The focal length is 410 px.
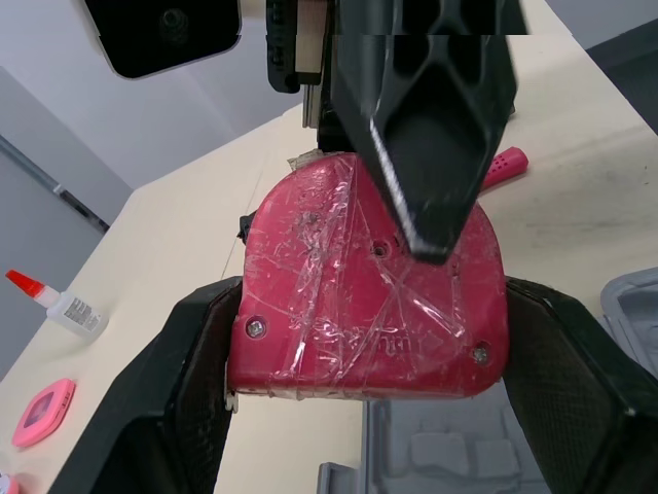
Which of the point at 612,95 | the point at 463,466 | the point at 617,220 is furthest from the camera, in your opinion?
the point at 612,95

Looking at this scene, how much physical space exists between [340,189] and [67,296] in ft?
1.73

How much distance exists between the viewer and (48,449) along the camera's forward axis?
41.3 centimetres

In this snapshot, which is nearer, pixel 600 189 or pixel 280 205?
pixel 280 205

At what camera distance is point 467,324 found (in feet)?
0.26

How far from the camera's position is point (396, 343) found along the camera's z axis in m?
0.08

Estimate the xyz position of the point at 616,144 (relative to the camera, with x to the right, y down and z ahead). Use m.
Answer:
(0.200, -0.072, 0.278)

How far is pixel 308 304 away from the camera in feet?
0.26

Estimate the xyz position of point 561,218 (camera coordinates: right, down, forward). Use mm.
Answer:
(153, -19, 264)

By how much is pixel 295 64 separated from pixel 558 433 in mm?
102

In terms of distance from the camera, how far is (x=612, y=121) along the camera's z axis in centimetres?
29.3

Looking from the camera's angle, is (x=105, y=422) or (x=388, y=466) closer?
(x=105, y=422)

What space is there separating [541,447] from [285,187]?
0.246 ft

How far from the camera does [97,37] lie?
0.329ft

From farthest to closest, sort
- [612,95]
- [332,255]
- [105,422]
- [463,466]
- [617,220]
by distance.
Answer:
[612,95] → [617,220] → [463,466] → [332,255] → [105,422]

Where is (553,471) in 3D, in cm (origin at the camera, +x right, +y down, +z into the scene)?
(4.1, 4.1, 7.3)

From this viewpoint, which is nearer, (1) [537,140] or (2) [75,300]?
(1) [537,140]

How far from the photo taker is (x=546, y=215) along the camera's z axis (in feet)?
0.89

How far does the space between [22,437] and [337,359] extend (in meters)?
0.53

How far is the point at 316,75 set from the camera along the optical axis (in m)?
0.11

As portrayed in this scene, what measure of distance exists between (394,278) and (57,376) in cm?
57.5

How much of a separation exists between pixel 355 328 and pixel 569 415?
40mm

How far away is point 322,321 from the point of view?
0.08m
